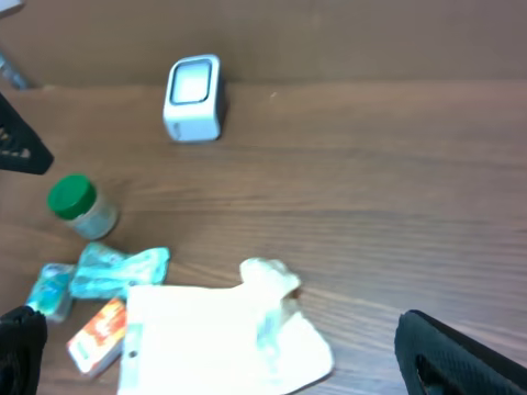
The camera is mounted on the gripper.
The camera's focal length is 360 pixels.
(1) To look directly at the jar lid, should a person sharing the camera's viewpoint turn left or right?
Solution: left
(2) To centre the jar lid in the shot, which way should the camera pan, right or left?
Solution: left
